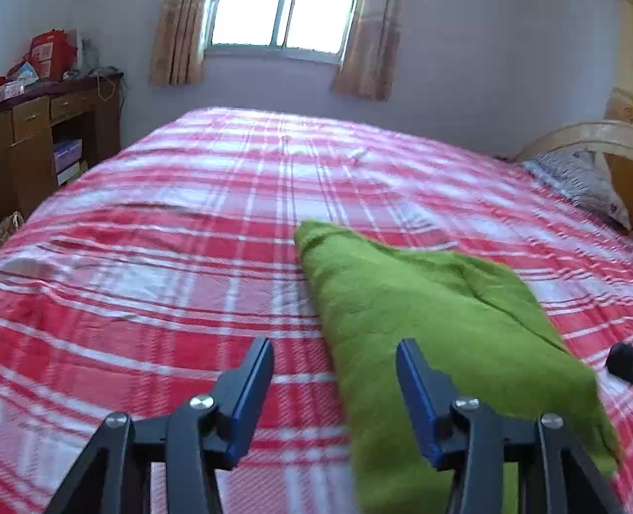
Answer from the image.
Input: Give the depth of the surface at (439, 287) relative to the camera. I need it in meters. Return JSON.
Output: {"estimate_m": 0.211}
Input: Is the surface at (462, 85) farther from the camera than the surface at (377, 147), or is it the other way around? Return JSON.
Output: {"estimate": "surface at (462, 85)"}
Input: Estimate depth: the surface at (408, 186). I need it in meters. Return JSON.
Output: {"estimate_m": 0.571}
